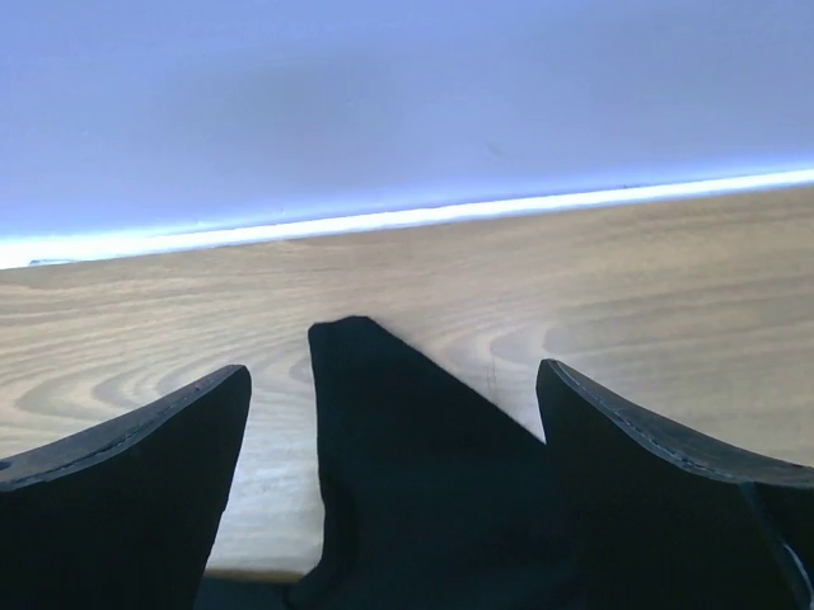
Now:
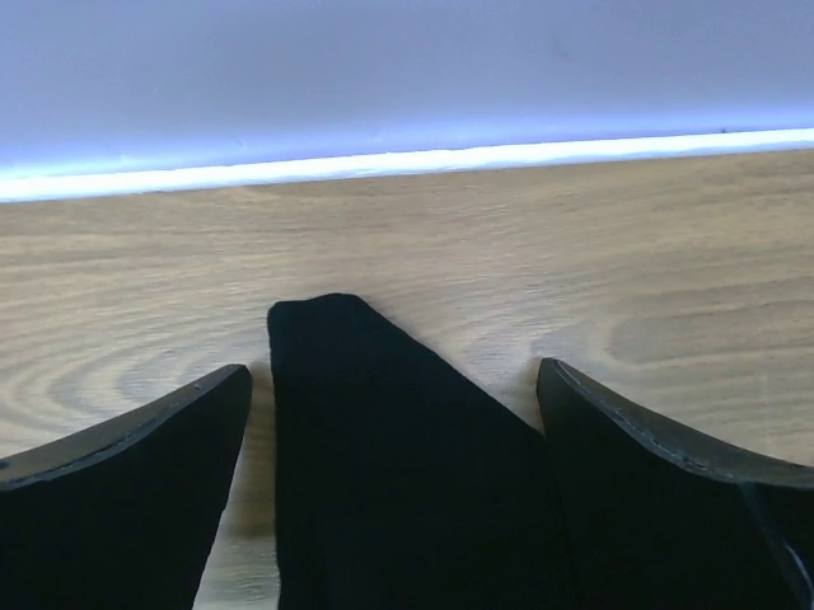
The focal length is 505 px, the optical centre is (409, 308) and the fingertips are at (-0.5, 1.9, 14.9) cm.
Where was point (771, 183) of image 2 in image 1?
[656, 224]
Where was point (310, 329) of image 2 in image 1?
[337, 340]
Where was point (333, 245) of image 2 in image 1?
[349, 280]
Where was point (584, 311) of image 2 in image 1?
[526, 320]
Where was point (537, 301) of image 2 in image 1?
[493, 314]
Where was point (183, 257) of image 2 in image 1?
[245, 291]
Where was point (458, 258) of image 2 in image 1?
[437, 286]
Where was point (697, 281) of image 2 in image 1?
[605, 295]
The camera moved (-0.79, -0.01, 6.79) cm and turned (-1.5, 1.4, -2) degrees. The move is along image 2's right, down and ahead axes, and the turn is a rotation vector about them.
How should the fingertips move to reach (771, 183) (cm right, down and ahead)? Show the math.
Match in image 1: (656, 224)
Lens distortion: small
With the camera's turn undone = (656, 224) rotated by (1.5, -1.4, 2) degrees = (645, 220)
Disparity in x = 645 - 771 = -126 px
Pixels from centre = 645 - 409 = 236 px
Depth = (focal length * move right - pixels from centre * move ahead) / disparity = (505 * (-0.79) - 236 * 6.79) / (-126) = (-398.95 - 1602.44) / (-126) = -2001.39 / (-126) = 15.9 cm
Right of the camera: about 11.6 cm
Down from the camera: about -4.0 cm
Offset = (right, down, depth) - fingertips = (11.6, -4.0, 15.9) - (-0.5, 1.9, 14.9) = (12.1, -5.9, 1.0) cm
Between the fingers? no
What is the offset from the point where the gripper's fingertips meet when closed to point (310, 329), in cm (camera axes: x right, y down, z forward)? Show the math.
Match in image 1: (337, 340)
Lens distortion: small, but the parallax is too slight for a reliable depth
Depth: about 15.5 cm
Right of the camera = (x - centre x) * depth / focal length = (310 - 409) * 15.5 / 505 = -3.0 cm
Down from the camera = (y - centre y) * depth / focal length = (329 - 308) * 15.5 / 505 = 0.6 cm
Offset = (right, down, depth) - fingertips = (-3.0, 0.6, 15.5) - (-0.5, 1.9, 14.9) = (-2.5, -1.3, 0.6) cm
Between the fingers? maybe
